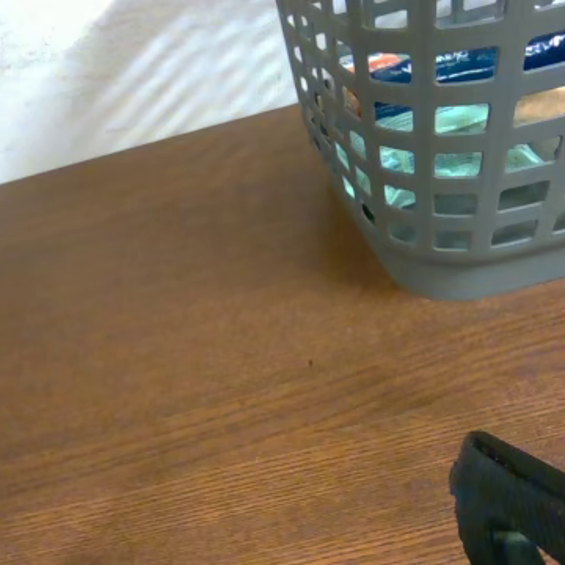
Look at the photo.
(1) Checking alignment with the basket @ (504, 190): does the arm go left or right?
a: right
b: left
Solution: a
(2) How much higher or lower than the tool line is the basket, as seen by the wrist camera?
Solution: up: 3 millimeters
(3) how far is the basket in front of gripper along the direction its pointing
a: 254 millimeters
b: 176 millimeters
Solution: b
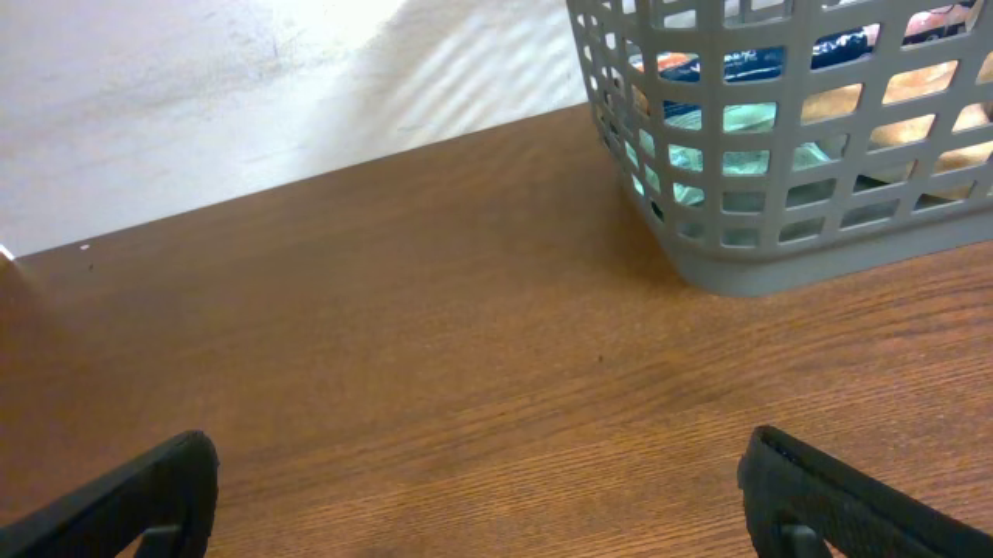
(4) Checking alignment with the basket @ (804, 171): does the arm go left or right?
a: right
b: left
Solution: a
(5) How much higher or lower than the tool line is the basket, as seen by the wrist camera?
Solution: up: 15 millimeters
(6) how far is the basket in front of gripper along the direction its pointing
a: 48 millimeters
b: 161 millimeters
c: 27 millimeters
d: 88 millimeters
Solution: b
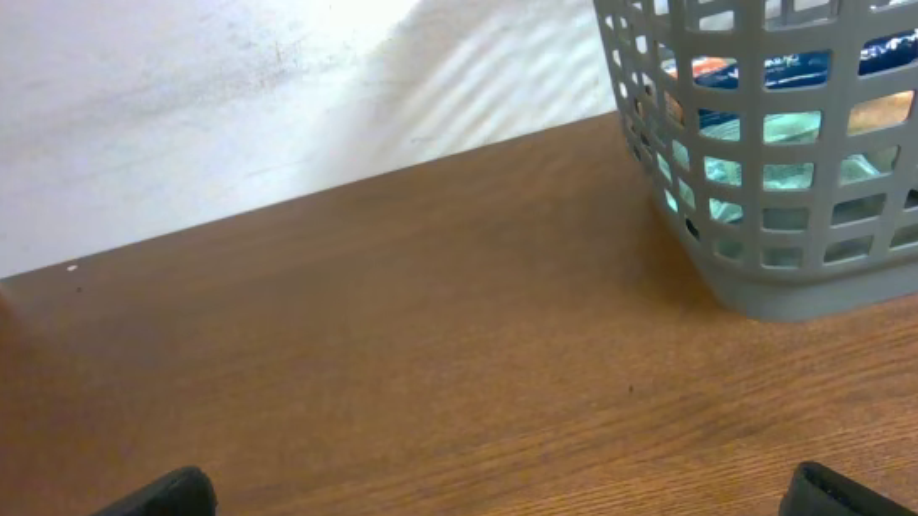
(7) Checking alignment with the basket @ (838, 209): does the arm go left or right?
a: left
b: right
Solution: b
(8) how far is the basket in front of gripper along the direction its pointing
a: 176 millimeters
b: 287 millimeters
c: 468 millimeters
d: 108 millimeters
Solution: a
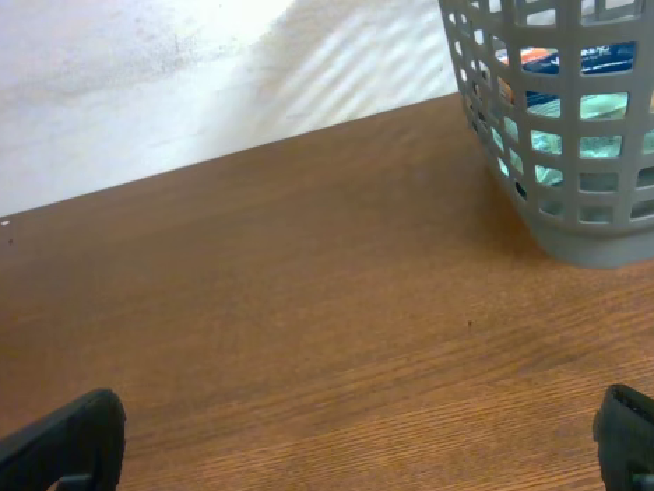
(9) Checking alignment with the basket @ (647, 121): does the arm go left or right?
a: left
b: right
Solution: b
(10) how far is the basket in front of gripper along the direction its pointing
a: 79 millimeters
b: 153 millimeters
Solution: b
